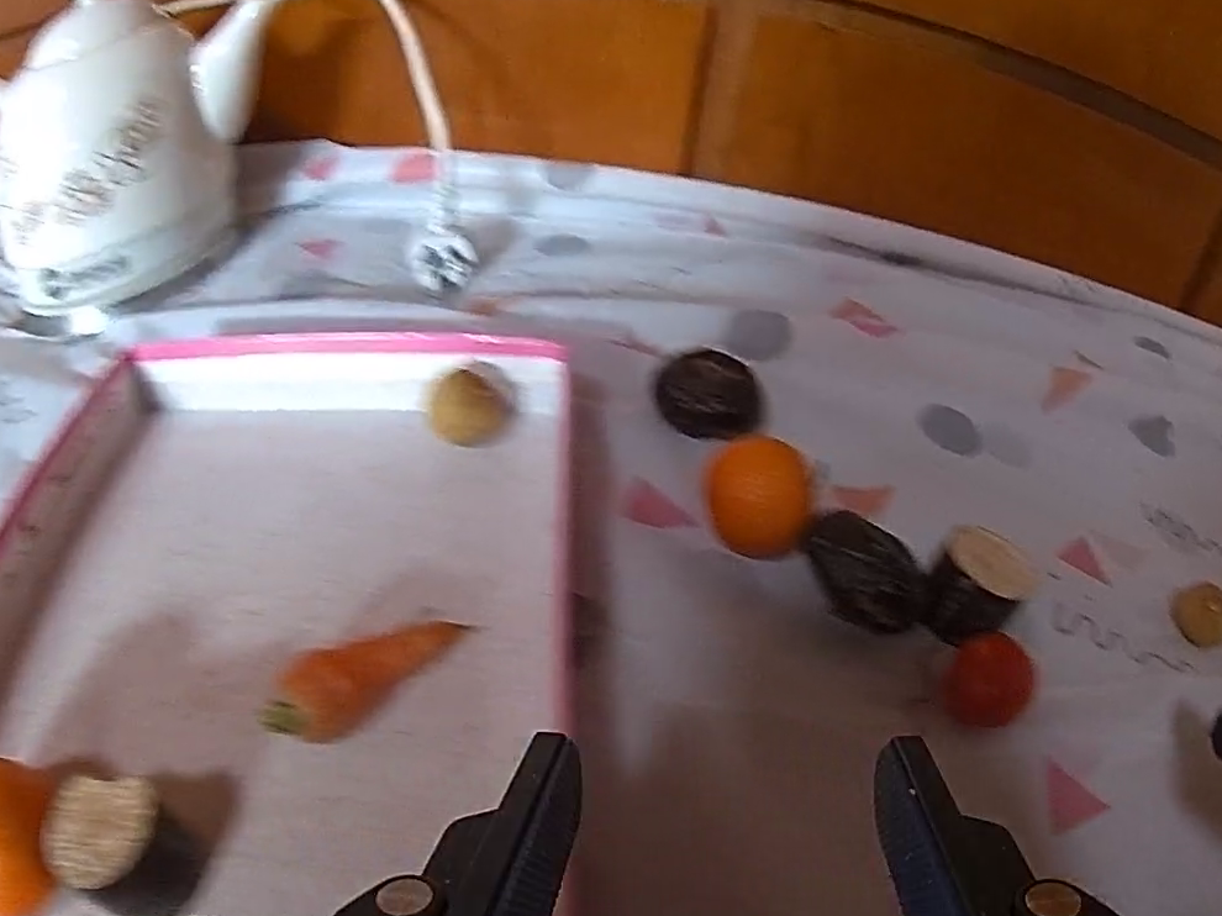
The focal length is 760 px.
Does the width of the orange located at (754, 484) exceed 23 mm?
Yes.
Which direction, right or left, gets the small round tomato-like fruit located at (988, 684) over to the orange located at (754, 484)?
left
To end up at the small round tomato-like fruit located at (988, 684), should the carrot be nudged left or right?
right
To bring the carrot over to the orange located at (754, 484), does the robot need to move it down or up in the image?
up
To head to the small round tomato-like fruit located at (988, 684), should the orange located at (754, 484) move down or up in the image?
down
